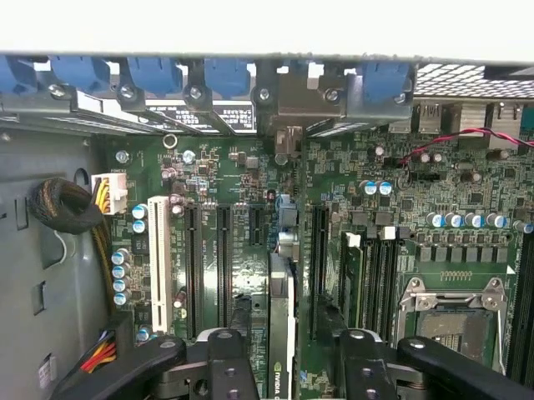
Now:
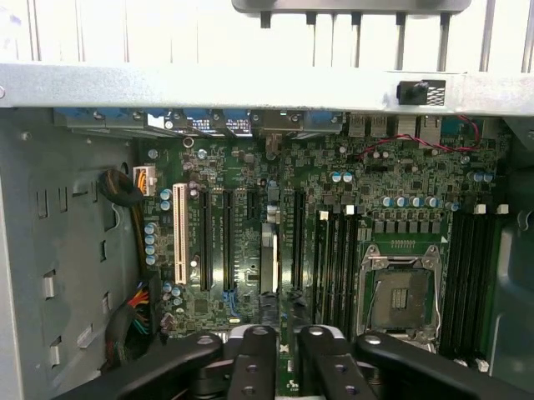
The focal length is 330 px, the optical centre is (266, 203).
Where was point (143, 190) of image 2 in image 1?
[105, 207]
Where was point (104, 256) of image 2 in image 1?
[43, 304]
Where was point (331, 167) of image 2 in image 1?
[362, 175]
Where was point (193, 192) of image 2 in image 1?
[175, 209]
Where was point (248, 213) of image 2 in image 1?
[250, 237]
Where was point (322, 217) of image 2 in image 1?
[352, 243]
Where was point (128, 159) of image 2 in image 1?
[89, 164]
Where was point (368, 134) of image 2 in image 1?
[415, 130]
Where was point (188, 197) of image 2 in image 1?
[169, 214]
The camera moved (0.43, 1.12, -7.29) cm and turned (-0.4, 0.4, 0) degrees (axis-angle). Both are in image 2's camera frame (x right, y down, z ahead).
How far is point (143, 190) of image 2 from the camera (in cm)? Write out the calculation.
In image 1: (105, 207)
Lens distortion: small
Corrected for the turn = (105, 207) rotated by (0.4, -0.4, 0) degrees = (102, 205)
Parallax in x = 102 − 143 = -41 px
Pixels from centre = 102 − 266 = -164 px
Depth = (focal length × move right − pixels from centre × move ahead) / parallax = (330 × 0.43 − (-164) × (-7.29)) / (-41) = (141.9 − 1195.56) / (-41) = -1053.66 / (-41) = 25.7 cm
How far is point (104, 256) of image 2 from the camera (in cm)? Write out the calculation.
In image 1: (43, 304)
Lens distortion: small
Corrected for the turn = (43, 304) rotated by (0.4, -0.4, 0) degrees = (40, 302)
Parallax in x = 40 − 104 = -64 px
Pixels from centre = 40 − 266 = -226 px
Depth = (focal length × move right − pixels from centre × move ahead) / parallax = (330 × 0.43 − (-226) × (-7.29)) / (-64) = (141.9 − 1647.54) / (-64) = -1505.64 / (-64) = 23.5 cm
